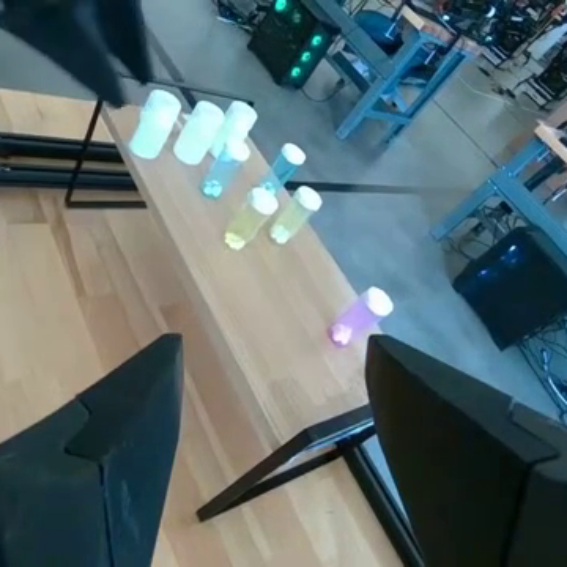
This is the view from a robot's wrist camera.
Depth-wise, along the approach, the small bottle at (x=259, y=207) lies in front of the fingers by 34.7cm.
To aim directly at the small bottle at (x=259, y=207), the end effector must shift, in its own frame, down.
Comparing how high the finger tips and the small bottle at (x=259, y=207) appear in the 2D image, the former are lower.
